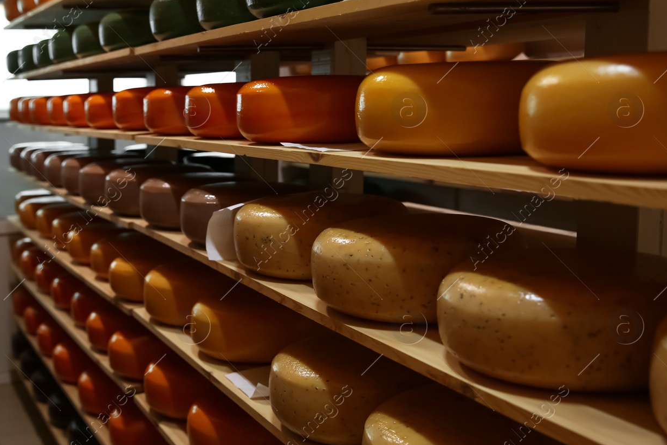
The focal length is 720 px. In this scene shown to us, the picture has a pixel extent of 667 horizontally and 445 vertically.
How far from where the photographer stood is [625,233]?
120 cm

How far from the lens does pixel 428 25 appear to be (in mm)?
1501

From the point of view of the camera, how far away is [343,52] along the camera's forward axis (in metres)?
1.87

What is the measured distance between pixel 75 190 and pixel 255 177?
121 centimetres

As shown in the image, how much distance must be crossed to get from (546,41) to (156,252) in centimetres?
153

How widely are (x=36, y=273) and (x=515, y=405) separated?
3456 mm

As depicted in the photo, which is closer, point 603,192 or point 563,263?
point 603,192

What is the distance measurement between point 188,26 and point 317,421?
123 centimetres

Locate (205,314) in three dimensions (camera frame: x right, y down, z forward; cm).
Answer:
(-34, 25, 191)

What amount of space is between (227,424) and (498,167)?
3.93 feet

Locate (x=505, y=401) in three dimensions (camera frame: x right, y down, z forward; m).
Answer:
(0.22, 0.23, 0.95)

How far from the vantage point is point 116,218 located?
2.60 meters

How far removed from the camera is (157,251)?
103 inches

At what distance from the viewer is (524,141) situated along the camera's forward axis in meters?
0.93

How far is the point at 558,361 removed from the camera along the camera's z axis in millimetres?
929

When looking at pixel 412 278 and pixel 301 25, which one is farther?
pixel 301 25

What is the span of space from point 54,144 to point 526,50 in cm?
312

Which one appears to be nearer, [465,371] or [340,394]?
[465,371]

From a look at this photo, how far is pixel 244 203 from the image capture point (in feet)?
6.08

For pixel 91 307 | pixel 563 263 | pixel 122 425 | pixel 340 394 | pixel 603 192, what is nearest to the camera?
pixel 603 192

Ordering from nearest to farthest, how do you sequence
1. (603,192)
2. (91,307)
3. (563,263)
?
(603,192), (563,263), (91,307)

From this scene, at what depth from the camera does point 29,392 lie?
422 centimetres

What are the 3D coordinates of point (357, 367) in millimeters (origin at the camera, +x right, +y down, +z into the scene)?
(48, 296, 1462)
